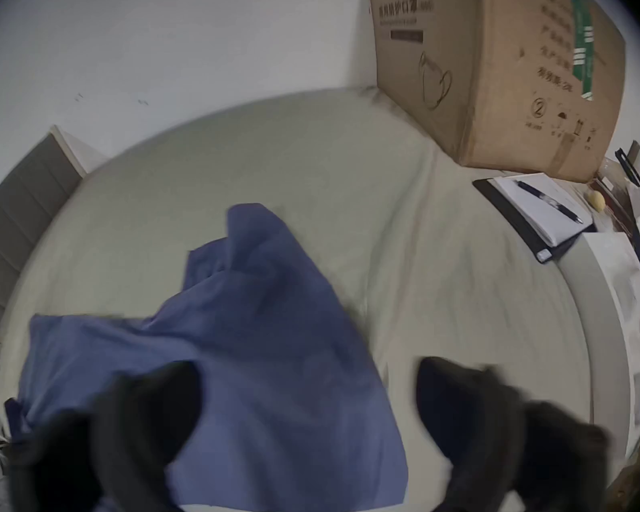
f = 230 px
Q: I need the actual distance from the spot at pixel 141,335 to the spot at pixel 504,223, not the on-screen one. Use cm.
A: Around 47.7 cm
Q: Between the spot at pixel 416,310 and the spot at pixel 284,340, how far is it in cm?
A: Around 12.0 cm
Q: What's the depth of the spot at pixel 141,335 in this frame in cm?
A: Around 19.8 cm
